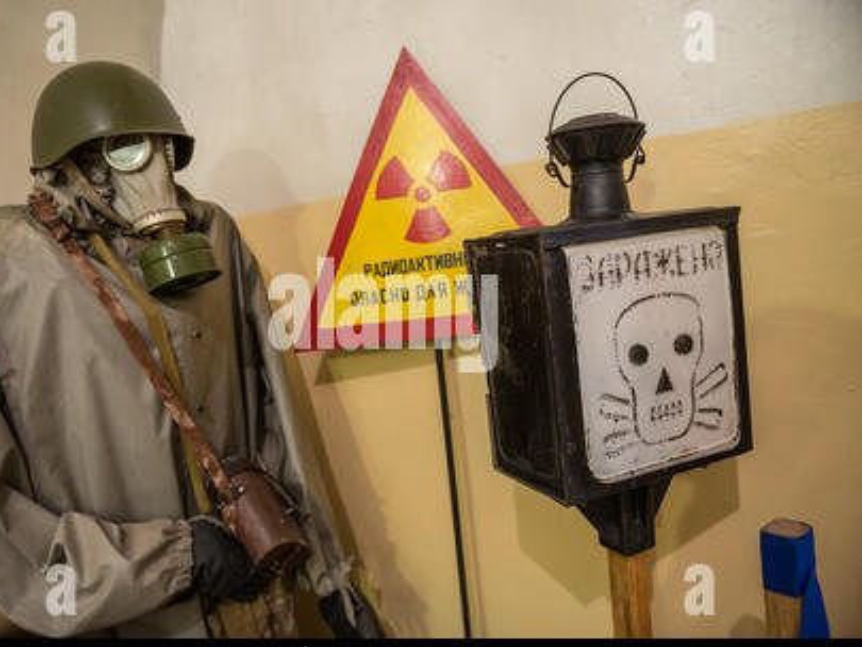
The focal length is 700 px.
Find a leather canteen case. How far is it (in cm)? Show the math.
Location: (262, 520)
Endpoints: (233, 458), (290, 571)
Size in pixels = √((290 - 233)² + (571 - 458)²) = 127 px
Actual size ≈ 21.1 cm
Distance from the camera = focal length × actual size / size in pixels = 700 × 21.1 / 127 = 116.3 cm
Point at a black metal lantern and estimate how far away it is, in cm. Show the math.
Location: (614, 337)
Endpoints: (601, 73), (622, 550)
Size in pixels = √((622 - 601)² + (550 - 73)²) = 477 px
Actual size ≈ 67.2 cm
Distance from the camera = focal length × actual size / size in pixels = 700 × 67.2 / 477 = 98.6 cm
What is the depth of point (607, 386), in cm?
97.2
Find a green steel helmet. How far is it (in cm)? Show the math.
Location: (103, 111)
Endpoints: (32, 115), (175, 111)
Size in pixels = √((175 - 32)² + (115 - 111)²) = 143 px
Actual size ≈ 24.5 cm
Distance from the camera = focal length × actual size / size in pixels = 700 × 24.5 / 143 = 119.9 cm
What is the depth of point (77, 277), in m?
1.197
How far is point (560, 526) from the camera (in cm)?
148.8
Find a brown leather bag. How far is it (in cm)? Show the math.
Location: (243, 477)
Endpoints: (35, 192), (294, 567)
Size in pixels = √((294 - 35)² + (567 - 192)²) = 456 px
Actual size ≈ 76.2 cm
Distance from the camera = focal length × actual size / size in pixels = 700 × 76.2 / 456 = 117.0 cm
